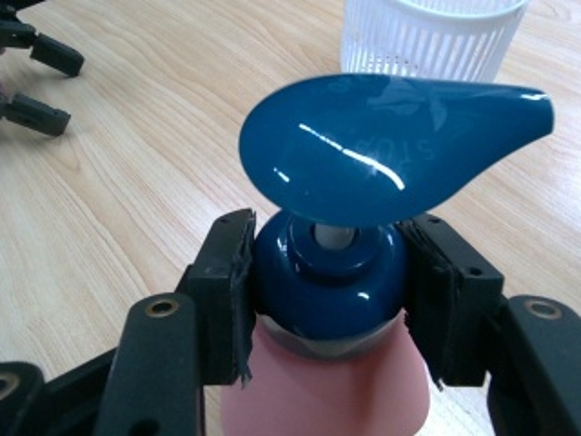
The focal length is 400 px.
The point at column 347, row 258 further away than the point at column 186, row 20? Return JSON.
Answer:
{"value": false}
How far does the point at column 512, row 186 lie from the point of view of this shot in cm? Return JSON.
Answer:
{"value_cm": 27.2}
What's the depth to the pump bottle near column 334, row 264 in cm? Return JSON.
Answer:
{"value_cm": 7.8}
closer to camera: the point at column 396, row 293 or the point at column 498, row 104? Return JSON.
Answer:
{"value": "point at column 498, row 104"}
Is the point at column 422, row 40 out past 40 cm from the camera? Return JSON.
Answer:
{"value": false}
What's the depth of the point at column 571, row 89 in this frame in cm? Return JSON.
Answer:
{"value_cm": 33.0}
